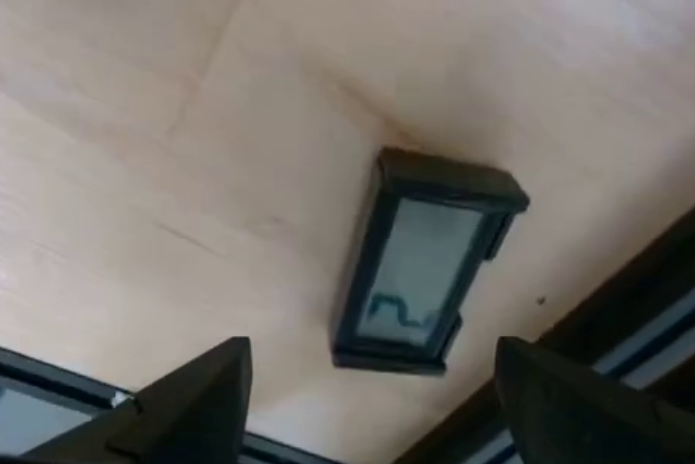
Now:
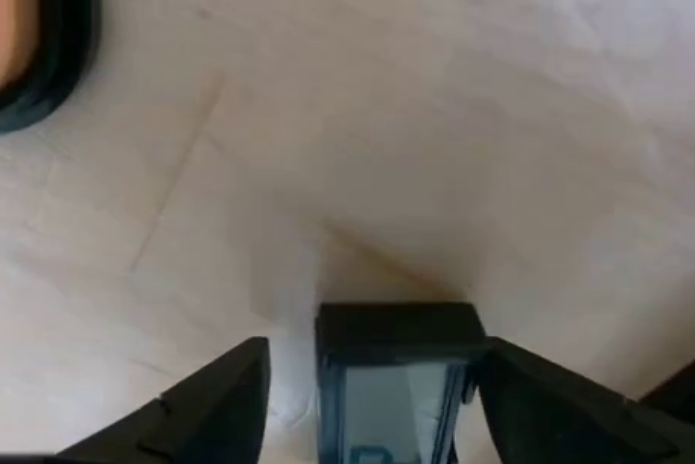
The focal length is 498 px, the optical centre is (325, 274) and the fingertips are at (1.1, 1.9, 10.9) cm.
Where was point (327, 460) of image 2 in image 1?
[350, 307]
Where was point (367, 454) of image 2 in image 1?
[385, 303]
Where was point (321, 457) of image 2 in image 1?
[345, 303]
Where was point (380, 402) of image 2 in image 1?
[415, 250]
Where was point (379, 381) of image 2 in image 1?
[423, 225]
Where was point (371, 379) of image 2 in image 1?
[417, 222]
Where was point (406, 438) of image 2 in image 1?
[425, 294]
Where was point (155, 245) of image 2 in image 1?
[194, 111]
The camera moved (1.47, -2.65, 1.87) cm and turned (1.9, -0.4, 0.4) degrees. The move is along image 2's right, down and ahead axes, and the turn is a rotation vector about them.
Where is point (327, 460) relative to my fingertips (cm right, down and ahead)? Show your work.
Match in image 1: (350, 307)
Lens distortion: small
Without the rotation = (350, 307) rotated by (-1.9, 0.4, -0.4) degrees = (354, 323)
Shift in y = 323 - 460 = -137 px
Pixels from centre = 323 - 274 = 49 px
Depth = (focal length * move down - pixels from centre * move ahead) / shift = (498 * (-2.65) - 49 * 1.87) / (-137) = (-1319.7 - 91.63) / (-137) = -1411.33 / (-137) = 10.3 cm
Right of the camera = (x - centre x) * depth / focal length = (327 - 325) * 10.3 / 498 = 0.0 cm
Down from the camera = (y - centre y) * depth / focal length = (460 - 274) * 10.3 / 498 = 3.8 cm
Offset = (right, down, depth) - fingertips = (0.0, 3.8, 10.3) - (1.1, 1.9, 10.9) = (-1.1, 1.9, -0.6) cm
Is that point where the fingertips would close? maybe
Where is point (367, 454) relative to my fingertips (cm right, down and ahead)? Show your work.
Match in image 1: (385, 303)
Lens distortion: small
Without the rotation = (385, 303) rotated by (-1.9, 0.4, -0.4) degrees = (389, 319)
Shift in y = 319 - 454 = -135 px
Pixels from centre = 319 - 274 = 45 px
Depth = (focal length * move down - pixels from centre * move ahead) / shift = (498 * (-2.65) - 45 * 1.87) / (-135) = (-1319.7 - 84.15) / (-135) = -1403.85 / (-135) = 10.4 cm
Right of the camera = (x - centre x) * depth / focal length = (367 - 325) * 10.4 / 498 = 0.9 cm
Down from the camera = (y - centre y) * depth / focal length = (454 - 274) * 10.4 / 498 = 3.8 cm
Offset = (right, down, depth) - fingertips = (0.9, 3.8, 10.4) - (1.1, 1.9, 10.9) = (-0.2, 1.9, -0.5) cm
Is that point where the fingertips would close? maybe
